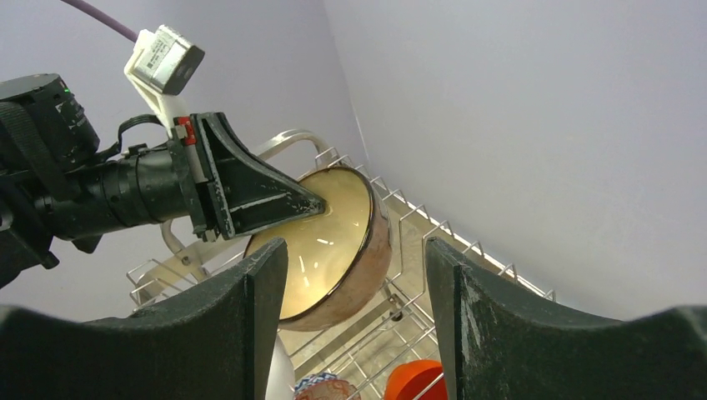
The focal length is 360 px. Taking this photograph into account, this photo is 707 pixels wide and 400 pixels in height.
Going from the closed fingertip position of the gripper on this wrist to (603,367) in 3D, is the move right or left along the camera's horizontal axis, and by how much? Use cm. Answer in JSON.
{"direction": "right", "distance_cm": 3.3}

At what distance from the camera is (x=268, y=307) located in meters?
0.115

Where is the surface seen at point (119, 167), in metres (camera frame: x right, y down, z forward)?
(-0.181, -0.029, 0.270)

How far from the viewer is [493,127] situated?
53.1 centimetres

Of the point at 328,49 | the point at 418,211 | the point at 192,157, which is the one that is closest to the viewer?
the point at 192,157

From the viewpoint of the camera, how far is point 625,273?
1.583 feet

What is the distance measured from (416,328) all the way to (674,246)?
384 millimetres

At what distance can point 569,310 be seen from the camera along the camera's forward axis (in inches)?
3.11

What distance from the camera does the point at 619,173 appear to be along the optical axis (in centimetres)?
41.5

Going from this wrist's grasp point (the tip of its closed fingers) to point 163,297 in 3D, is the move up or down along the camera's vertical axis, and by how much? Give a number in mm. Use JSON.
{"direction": "down", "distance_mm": 77}

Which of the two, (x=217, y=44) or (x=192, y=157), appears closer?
(x=192, y=157)

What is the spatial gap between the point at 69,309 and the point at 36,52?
1.428ft

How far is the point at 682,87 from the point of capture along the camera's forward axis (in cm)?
32.6

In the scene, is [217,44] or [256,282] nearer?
[256,282]

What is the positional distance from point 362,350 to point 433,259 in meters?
0.551

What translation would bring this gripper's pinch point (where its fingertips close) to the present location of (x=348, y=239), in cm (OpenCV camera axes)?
(-0.8, 1.2, 14.2)

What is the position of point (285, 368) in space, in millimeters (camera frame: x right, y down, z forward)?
(-75, 163, 361)

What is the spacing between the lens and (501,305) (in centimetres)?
7.8

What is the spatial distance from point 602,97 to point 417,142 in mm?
354

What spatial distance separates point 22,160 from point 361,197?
0.232 m

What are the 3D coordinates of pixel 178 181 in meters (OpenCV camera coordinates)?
(-0.133, -0.018, 0.262)

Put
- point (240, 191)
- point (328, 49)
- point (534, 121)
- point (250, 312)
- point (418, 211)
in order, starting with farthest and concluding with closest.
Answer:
point (418, 211)
point (328, 49)
point (534, 121)
point (240, 191)
point (250, 312)

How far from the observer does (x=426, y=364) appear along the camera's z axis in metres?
0.463

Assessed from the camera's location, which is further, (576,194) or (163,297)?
(576,194)

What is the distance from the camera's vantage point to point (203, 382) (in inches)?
2.71

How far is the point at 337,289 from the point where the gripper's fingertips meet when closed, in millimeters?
81

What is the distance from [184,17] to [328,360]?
2.007 feet
